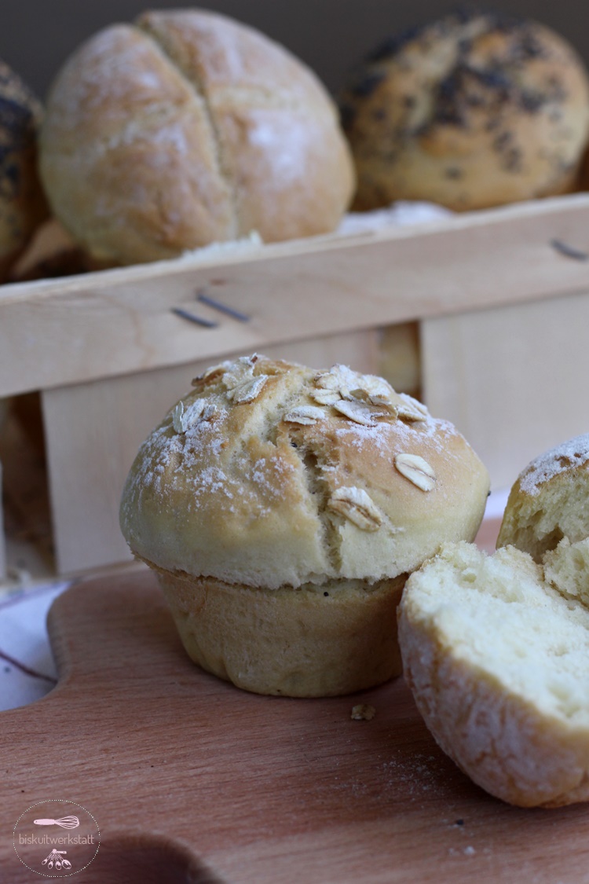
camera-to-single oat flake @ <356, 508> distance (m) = 0.310
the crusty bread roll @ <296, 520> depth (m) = 0.309
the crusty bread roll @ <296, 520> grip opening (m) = 0.080
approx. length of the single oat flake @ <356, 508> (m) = 0.013
